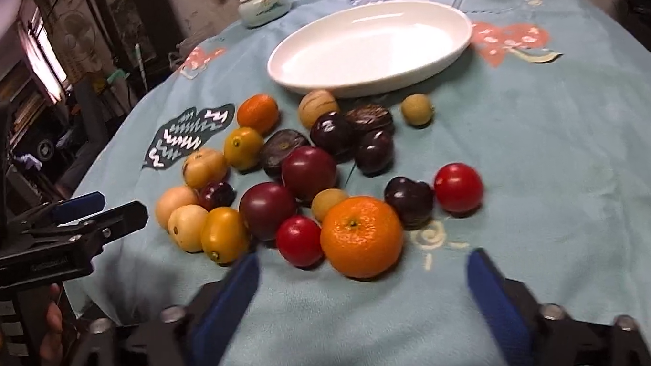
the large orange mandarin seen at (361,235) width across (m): 0.043
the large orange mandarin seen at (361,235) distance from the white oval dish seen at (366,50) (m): 0.288
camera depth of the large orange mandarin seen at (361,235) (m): 0.146
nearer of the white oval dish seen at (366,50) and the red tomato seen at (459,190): red tomato
